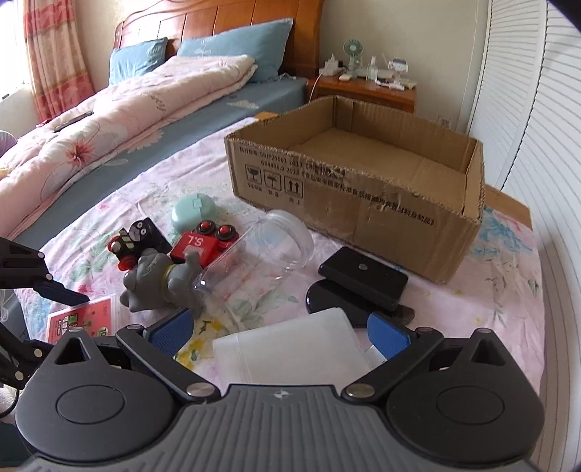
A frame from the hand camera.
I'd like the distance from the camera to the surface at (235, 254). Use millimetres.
199
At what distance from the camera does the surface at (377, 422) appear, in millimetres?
44
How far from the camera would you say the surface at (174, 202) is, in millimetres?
319
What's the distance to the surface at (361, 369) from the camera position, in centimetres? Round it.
14
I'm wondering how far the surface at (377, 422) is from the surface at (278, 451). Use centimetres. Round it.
2
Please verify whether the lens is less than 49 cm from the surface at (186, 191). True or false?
true
